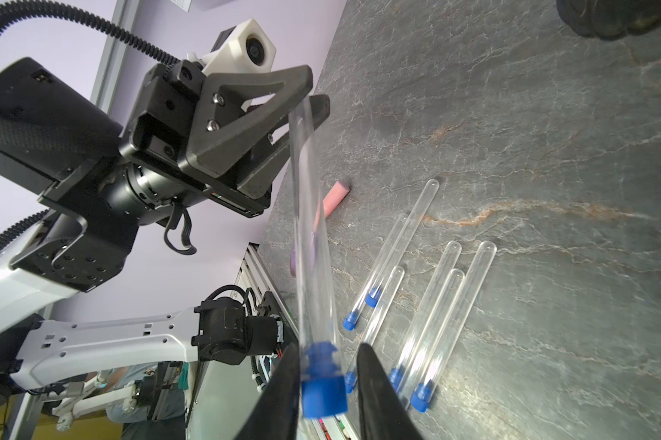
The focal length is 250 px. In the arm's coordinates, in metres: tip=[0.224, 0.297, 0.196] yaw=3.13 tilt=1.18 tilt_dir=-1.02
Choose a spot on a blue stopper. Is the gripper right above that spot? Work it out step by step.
Blue stopper: at (420, 397)
Where the gripper would land: (328, 361)
Offset right in the picture ≈ -0.083 m, after correcting for the viewing angle (in raw pixels, the point is right of the landing spot)
Offset up in the picture ≈ -0.037 m
Picture right, in the arm's axes = (cos(yaw), sin(yaw)) = (cos(3.13), sin(3.13)) = (-1.000, 0.012)
Picture up, in the arm's axes = (-sin(yaw), cos(yaw)) = (-0.012, -1.000)
Move = offset right × picture right + offset up × picture up = -0.083 × (-1.000, 0.012) + (-0.037) × (-0.012, -1.000) = (0.083, 0.036) m
New position = tip + move = (0.224, 0.297) + (0.083, 0.036) = (0.307, 0.333) m
Length of the move = √(0.083² + 0.036²) = 0.090 m
Lined up (within 0.02 m)? 0.090 ≥ 0.02, so no
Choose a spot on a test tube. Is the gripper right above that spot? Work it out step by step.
Test tube: at (453, 324)
Where the gripper would land: (328, 361)
Offset right in the picture ≈ -0.043 m, after correcting for the viewing angle (in raw pixels, the point is right of the landing spot)
Offset up in the picture ≈ 0.022 m
Picture right, in the arm's axes = (cos(yaw), sin(yaw)) = (cos(3.13), sin(3.13)) = (-1.000, 0.012)
Picture up, in the arm's axes = (-sin(yaw), cos(yaw)) = (-0.012, -1.000)
Move = offset right × picture right + offset up × picture up = -0.043 × (-1.000, 0.012) + 0.022 × (-0.012, -1.000) = (0.043, -0.023) m
New position = tip + move = (0.224, 0.297) + (0.043, -0.023) = (0.267, 0.274) m
Length of the move = √(0.043² + (-0.023)²) = 0.049 m
Lined up (within 0.02 m)? 0.049 ≥ 0.02, so no
